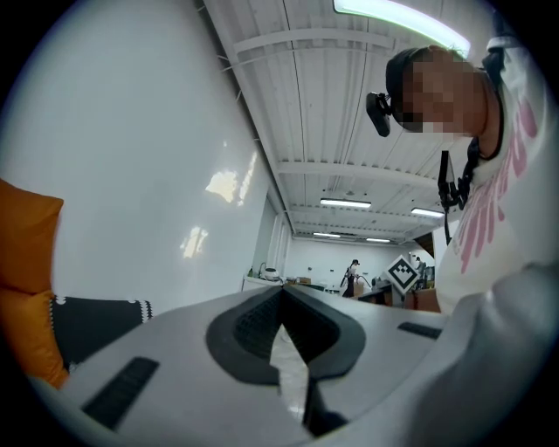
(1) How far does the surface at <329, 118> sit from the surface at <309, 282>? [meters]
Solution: It comes to 4.55 meters.
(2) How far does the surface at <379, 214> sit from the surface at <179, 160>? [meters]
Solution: It comes to 4.45 meters.
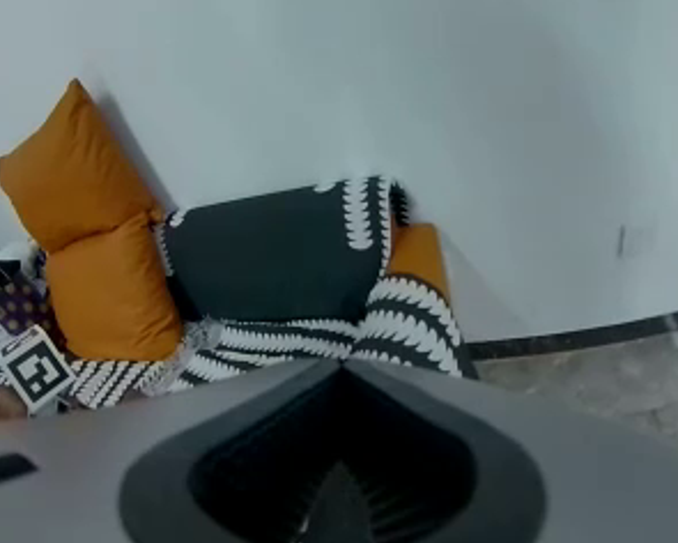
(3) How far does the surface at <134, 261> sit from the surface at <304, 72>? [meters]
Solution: It comes to 0.59 meters.
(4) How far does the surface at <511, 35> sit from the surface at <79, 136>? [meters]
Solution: It comes to 0.87 meters.
